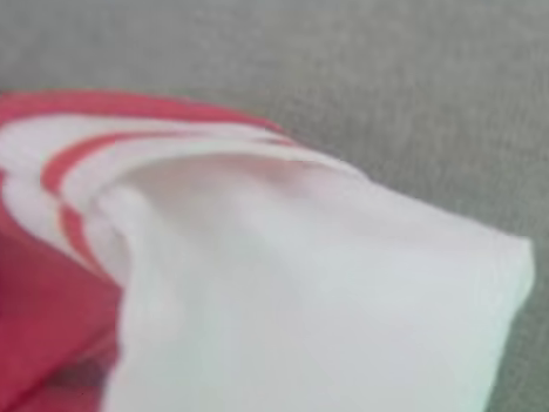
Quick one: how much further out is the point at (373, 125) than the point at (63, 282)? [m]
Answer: 0.028 metres
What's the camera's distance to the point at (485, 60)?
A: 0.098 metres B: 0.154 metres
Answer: B
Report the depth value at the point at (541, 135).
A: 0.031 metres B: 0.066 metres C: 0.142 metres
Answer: C
